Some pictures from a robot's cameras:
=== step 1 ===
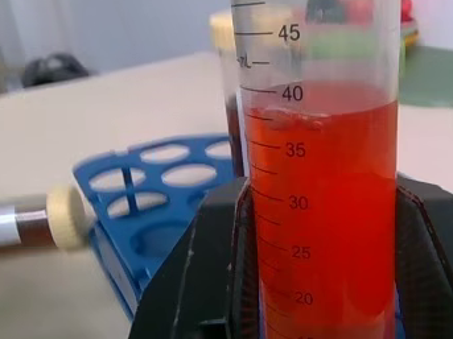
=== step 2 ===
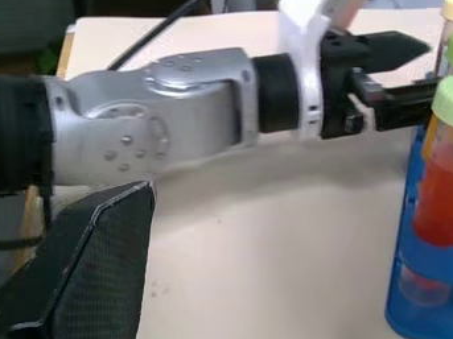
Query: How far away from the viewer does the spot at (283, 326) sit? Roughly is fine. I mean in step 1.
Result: approx. 10cm
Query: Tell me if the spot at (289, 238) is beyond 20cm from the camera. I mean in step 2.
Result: yep
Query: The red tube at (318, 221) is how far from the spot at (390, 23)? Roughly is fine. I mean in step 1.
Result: approx. 3cm
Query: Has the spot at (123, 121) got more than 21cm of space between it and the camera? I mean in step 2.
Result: yep
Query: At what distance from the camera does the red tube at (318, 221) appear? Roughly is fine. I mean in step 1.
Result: approx. 9cm
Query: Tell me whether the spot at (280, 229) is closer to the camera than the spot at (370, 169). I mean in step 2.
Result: yep
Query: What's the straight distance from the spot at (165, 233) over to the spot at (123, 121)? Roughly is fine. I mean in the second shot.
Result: approx. 7cm
